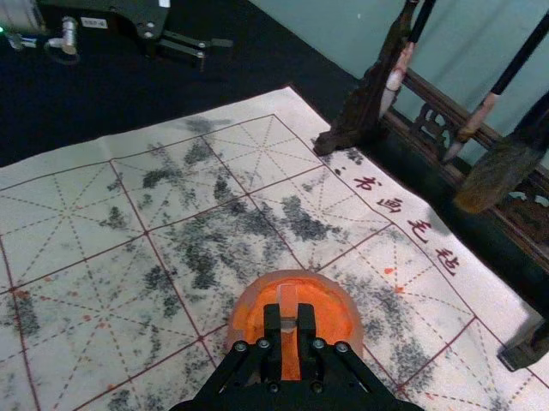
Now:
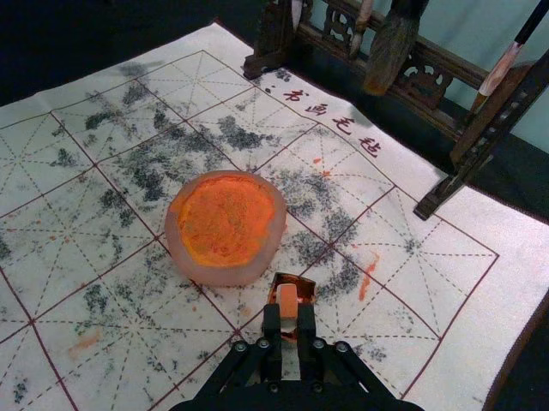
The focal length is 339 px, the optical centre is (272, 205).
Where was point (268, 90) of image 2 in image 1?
[337, 171]
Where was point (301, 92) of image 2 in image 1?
[373, 180]
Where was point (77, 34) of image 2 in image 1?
[150, 78]
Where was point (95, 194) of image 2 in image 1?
[141, 269]
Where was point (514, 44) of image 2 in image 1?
out of view
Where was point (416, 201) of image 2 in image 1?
[501, 343]
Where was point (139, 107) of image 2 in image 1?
[200, 169]
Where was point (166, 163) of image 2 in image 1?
[222, 243]
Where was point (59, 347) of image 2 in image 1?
out of view
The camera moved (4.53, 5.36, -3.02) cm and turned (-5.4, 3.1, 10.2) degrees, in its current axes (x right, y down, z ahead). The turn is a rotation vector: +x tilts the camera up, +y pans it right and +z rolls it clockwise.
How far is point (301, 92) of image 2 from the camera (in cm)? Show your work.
Same point in image 1: (373, 180)
Lens distortion: small
Corrected for the turn = (373, 180) rotated by (5.4, -3.1, -10.2) degrees = (346, 132)
Shift in x = 346 - 301 = 45 px
Pixels from centre = 346 - 272 = 74 px
Depth = (focal length · move right - pixels from centre · move ahead) / shift = (339 · 4.53 - 74 · (-3.02)) / 45 = (1535.67 - (-223.48)) / 45 = 1759.15 / 45 = 39.1 cm
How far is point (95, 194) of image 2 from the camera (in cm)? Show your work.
Same point in image 1: (141, 269)
Lens distortion: small
Corrected for the turn = (141, 269) rotated by (5.4, -3.1, -10.2) degrees = (133, 261)
Shift in y = 261 - 194 = 67 px
Pixels from centre = 261 - 205 = 56 px
Depth = (focal length · move down - pixels from centre · move ahead) / shift = (339 · 5.36 - 56 · (-3.02)) / 67 = (1817.04 - (-169.12)) / 67 = 1986.16 / 67 = 29.6 cm
